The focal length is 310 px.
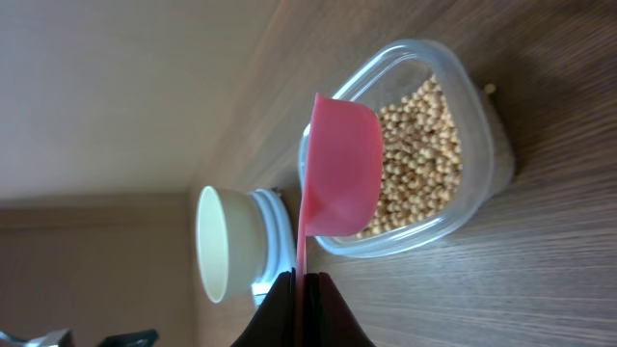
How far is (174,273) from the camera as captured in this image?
3.648ft

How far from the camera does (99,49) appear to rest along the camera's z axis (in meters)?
0.508

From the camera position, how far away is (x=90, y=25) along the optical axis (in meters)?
0.463

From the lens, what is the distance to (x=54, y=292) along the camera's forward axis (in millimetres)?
958

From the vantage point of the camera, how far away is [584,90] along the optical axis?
0.541 feet

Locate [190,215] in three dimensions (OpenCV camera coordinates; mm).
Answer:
(-421, 155, 1145)

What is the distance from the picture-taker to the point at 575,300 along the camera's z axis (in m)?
0.169

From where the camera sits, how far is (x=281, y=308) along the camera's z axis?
69mm

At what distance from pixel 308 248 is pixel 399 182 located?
21.6cm

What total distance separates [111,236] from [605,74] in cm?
125.6

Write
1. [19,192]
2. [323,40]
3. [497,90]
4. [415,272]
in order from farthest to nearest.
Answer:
1. [19,192]
2. [323,40]
3. [415,272]
4. [497,90]

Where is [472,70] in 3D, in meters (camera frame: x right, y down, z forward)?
(0.118, -0.072, 0.218)

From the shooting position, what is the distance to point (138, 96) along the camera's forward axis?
0.639m

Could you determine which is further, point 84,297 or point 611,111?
point 84,297

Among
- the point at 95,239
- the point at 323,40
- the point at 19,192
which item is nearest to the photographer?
the point at 323,40

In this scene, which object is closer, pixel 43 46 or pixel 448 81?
pixel 448 81

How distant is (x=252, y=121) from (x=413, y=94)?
404 millimetres

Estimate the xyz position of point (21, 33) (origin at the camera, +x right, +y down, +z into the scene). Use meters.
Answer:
(-0.414, -0.204, 0.453)

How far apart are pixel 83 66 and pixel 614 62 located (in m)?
0.670

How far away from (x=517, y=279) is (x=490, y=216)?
41 millimetres

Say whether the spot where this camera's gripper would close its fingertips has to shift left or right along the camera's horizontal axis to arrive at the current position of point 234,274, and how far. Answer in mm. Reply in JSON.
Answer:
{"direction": "left", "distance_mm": 89}

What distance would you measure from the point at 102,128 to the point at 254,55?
417 millimetres

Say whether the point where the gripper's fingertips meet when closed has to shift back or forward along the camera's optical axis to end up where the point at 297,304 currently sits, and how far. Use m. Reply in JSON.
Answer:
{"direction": "back", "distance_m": 0.017}

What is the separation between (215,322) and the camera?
84.6 cm

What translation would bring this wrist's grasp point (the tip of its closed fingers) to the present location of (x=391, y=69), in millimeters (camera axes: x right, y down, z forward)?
(56, -101, 106)

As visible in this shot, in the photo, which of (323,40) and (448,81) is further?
(323,40)

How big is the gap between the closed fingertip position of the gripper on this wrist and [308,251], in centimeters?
32.9
